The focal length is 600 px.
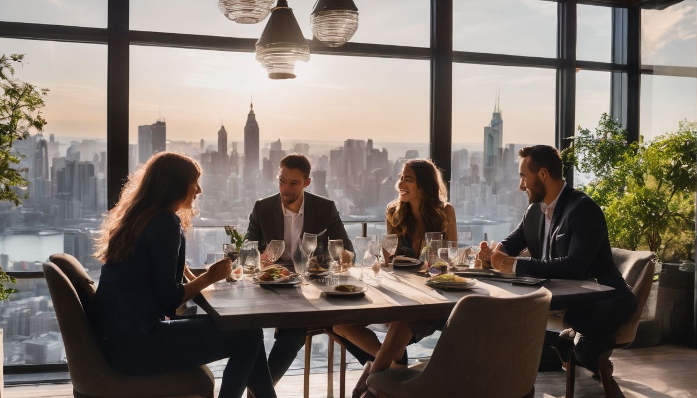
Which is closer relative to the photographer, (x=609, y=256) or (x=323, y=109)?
(x=609, y=256)

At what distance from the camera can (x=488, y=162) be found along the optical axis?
4.95m

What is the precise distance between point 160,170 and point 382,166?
99.1 inches

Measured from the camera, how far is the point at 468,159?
4.89 metres

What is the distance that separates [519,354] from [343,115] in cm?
288

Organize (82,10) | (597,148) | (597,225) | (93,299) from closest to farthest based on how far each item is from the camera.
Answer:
1. (93,299)
2. (597,225)
3. (82,10)
4. (597,148)

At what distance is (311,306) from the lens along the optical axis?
2188 millimetres

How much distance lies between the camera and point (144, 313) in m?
2.22

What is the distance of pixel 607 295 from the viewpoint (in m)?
2.53

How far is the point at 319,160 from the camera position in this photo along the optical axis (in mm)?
4551

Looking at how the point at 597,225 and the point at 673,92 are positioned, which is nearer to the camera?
the point at 597,225

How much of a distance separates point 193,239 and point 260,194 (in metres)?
0.57

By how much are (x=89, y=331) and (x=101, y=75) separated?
2.50 meters

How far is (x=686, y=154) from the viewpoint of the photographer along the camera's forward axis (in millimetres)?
4616

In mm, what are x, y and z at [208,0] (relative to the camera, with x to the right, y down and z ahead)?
(-990, -1405, 4261)

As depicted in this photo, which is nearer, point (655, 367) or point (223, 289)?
point (223, 289)

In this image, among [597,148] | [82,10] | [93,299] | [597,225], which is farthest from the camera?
[597,148]

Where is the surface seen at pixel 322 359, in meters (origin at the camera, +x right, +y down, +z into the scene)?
(-0.19, 1.14, 4.28)

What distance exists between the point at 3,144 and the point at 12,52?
0.87 m

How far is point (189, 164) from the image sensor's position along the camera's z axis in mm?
2432

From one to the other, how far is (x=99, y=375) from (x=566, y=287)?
1.87m

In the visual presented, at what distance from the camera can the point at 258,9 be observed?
2.71 meters

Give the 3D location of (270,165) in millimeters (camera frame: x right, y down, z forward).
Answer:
(-577, -247, 4443)
